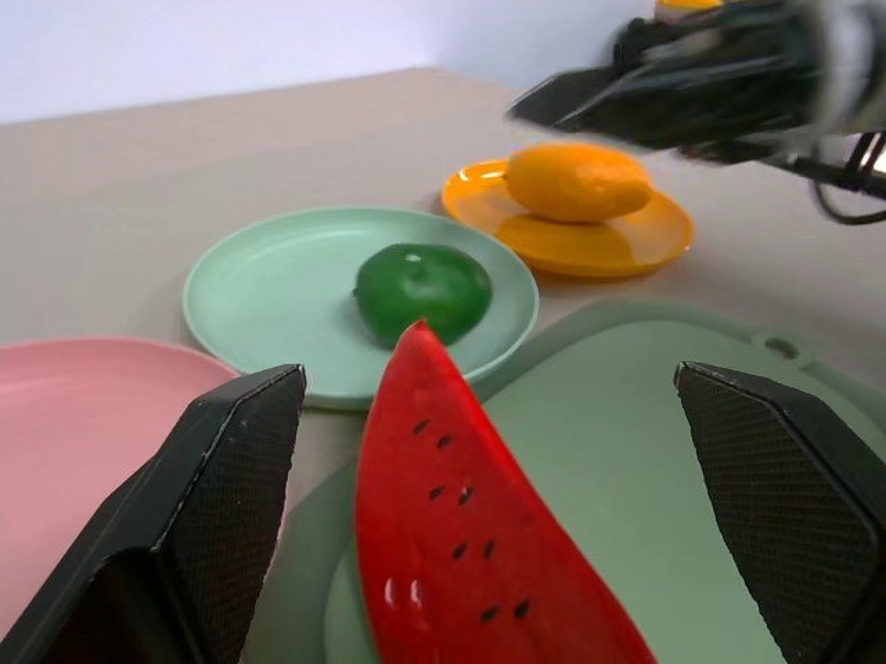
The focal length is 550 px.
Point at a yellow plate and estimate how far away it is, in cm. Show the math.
Location: (629, 245)
Edge pixels: (442, 198), (687, 249)
Apparent size = sqrt((687 - 442)^2 + (249 - 198)^2) = 250 px
Physical size: about 18.5 cm
Distance from the camera = focal length * physical size / apparent size = 550 * 18.5 / 250 = 40.7 cm
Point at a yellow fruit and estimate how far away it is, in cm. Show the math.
Location: (576, 183)
Edge pixels: (507, 183), (649, 183)
Apparent size = 649 - 507 = 142 px
Physical size: about 10.7 cm
Distance from the camera = focal length * physical size / apparent size = 550 * 10.7 / 142 = 41.4 cm
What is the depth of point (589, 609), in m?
0.09
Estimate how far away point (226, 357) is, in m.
0.26
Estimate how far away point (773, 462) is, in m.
0.07
